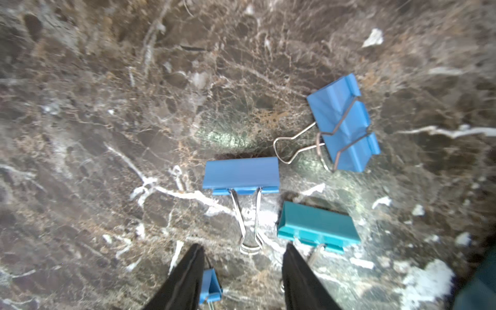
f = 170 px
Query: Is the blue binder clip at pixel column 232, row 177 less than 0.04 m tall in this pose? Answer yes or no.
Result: yes
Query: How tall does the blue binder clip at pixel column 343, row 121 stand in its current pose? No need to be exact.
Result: approximately 0.02 m
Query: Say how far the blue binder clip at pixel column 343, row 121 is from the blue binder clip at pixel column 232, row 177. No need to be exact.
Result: approximately 0.07 m
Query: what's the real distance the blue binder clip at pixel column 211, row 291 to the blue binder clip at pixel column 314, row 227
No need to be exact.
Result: approximately 0.11 m
